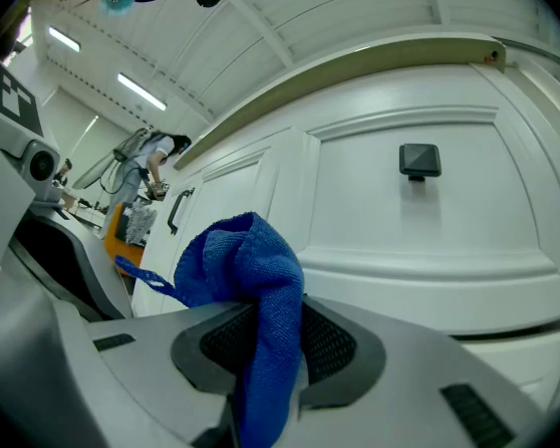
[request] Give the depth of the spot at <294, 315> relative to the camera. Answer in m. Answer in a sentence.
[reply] I'd say 0.086 meters.
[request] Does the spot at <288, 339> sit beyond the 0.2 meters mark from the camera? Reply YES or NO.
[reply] NO.
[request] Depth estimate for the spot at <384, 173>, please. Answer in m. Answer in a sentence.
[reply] It's about 0.112 meters away.
